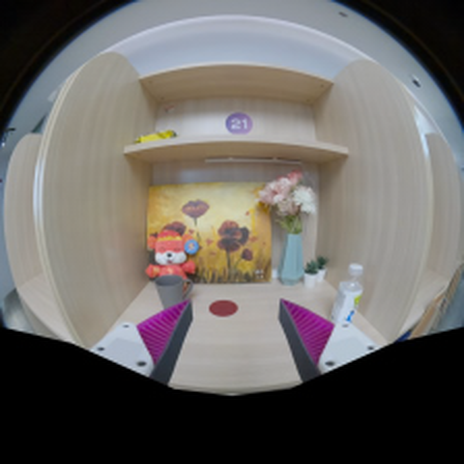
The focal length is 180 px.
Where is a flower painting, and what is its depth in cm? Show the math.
Pixel: (230, 228)
Edges: (209, 183), (209, 282)
Span in pixels = 282 - 183 = 99 px
Actual span: about 39.5 cm
Depth = focal length * actual span / span in pixels = 180 * 39.5 / 99 = 71.8 cm
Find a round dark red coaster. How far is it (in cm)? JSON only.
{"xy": [220, 307], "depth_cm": 53.6}
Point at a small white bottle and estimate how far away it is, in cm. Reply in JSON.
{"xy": [351, 293], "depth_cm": 34.8}
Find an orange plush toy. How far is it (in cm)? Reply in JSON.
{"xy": [170, 249], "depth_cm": 59.6}
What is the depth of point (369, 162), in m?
0.380
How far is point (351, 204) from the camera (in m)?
0.509
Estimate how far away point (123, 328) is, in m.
0.088
